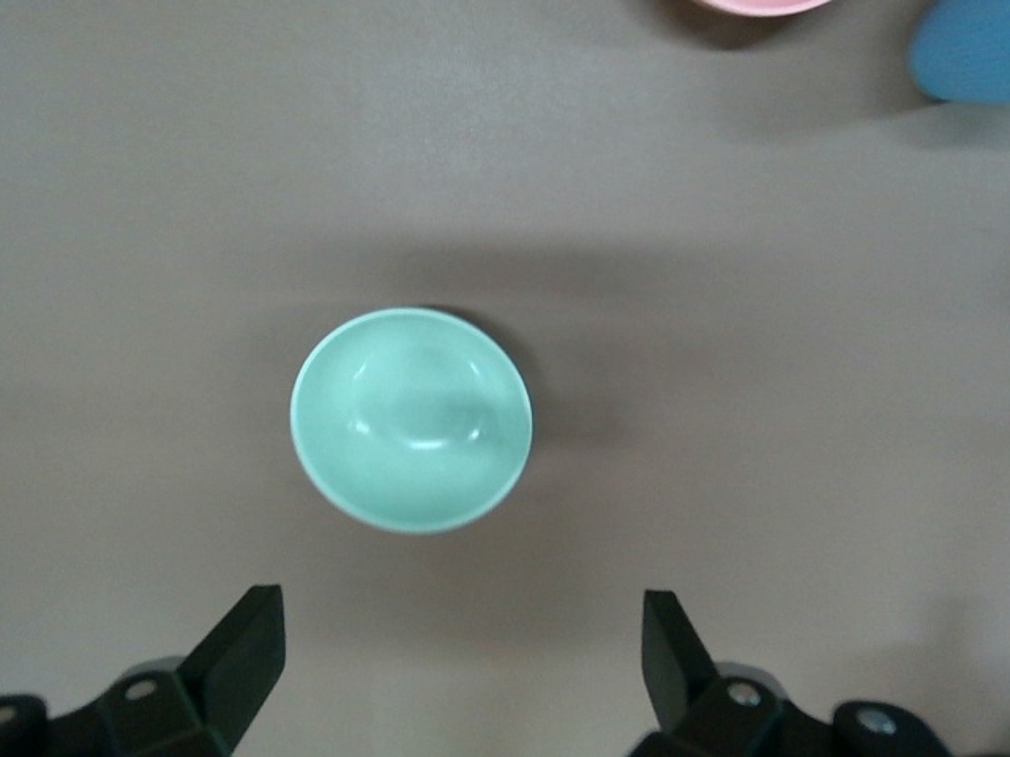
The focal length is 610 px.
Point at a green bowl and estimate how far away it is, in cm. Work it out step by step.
Position in the image: (412, 417)
Endpoints: (291, 420), (531, 420)
Size in the image = 531 − 291 = 240 px
True size ≈ 13.7 cm
Depth = focal length × true size / size in the image = 610 × 13.7 / 240 = 34.8 cm
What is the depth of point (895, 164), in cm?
34.2
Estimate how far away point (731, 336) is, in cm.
37.5
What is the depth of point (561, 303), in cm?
36.9
